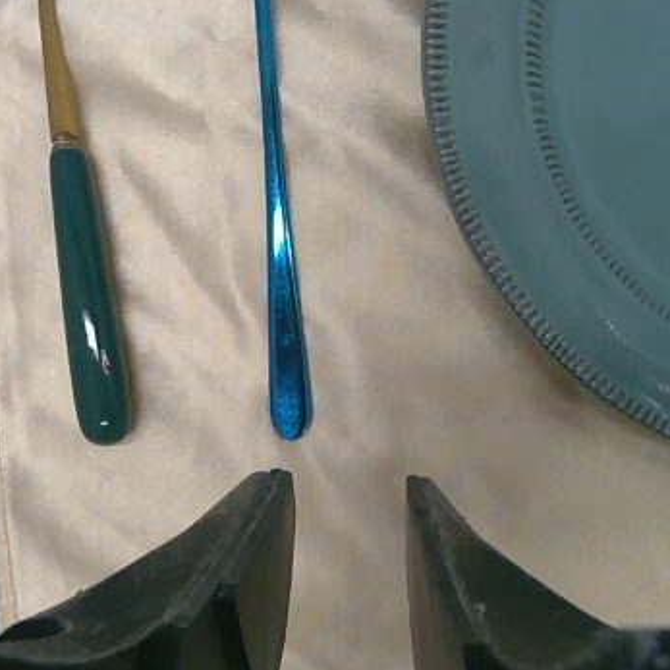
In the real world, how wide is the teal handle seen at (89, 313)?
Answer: 13 mm
